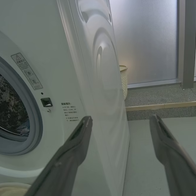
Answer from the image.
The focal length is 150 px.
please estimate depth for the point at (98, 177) Approximately 16.1 in
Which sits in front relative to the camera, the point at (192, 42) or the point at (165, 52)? The point at (192, 42)
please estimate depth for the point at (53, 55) Approximately 11.4 in
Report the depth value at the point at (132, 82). Approximately 49.1 in
